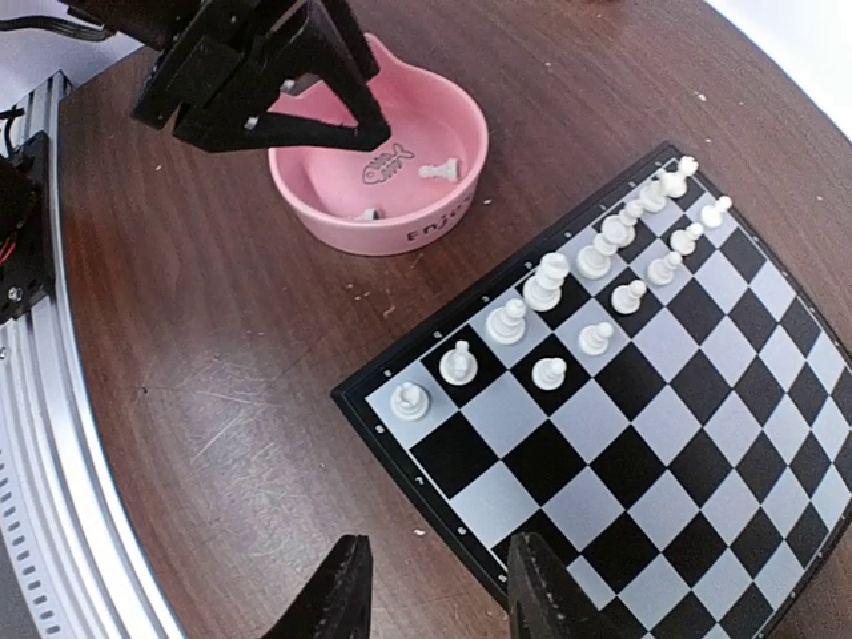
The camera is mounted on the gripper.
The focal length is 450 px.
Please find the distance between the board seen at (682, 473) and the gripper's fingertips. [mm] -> about 173 millimetres
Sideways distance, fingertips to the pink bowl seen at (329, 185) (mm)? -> left 66 millimetres
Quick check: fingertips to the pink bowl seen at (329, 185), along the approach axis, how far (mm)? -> about 214 millimetres
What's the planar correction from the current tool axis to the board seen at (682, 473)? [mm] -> right 129 millimetres; down 70 millimetres
